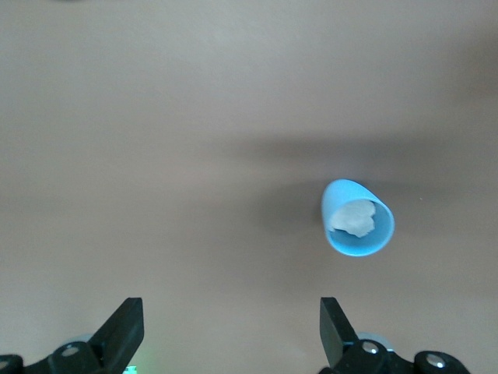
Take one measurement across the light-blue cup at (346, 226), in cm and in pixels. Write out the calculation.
True span ≈ 8.0 cm
Edges: (331, 245), (373, 194)
Apparent span = √((373 - 331)² + (245 - 194)²) = 66 px
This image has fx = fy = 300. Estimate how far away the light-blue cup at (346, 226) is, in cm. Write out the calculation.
Depth = focal length × true span / apparent span = 300 × 8.0 / 66 = 36.4 cm
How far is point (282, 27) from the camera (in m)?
0.38
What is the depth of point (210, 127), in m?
0.43
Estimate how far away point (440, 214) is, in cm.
45.1
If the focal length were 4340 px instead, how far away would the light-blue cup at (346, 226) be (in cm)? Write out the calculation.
Depth = focal length × true span / apparent span = 4340 × 8.0 / 66 = 526.1 cm
